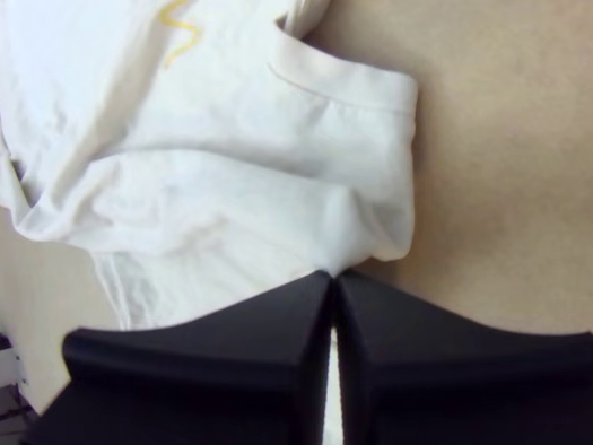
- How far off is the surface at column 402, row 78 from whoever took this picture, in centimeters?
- The camera is 14cm from the surface at column 402, row 78.
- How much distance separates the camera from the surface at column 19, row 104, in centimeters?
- The surface at column 19, row 104 sits about 32cm away.
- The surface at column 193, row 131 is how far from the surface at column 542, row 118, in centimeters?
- Somewhere around 16cm.
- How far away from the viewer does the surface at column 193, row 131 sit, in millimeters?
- About 193mm from the camera.
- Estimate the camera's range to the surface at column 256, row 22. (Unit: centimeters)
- It's roughly 17cm from the lens.
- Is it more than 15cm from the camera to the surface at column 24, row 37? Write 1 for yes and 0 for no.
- 1
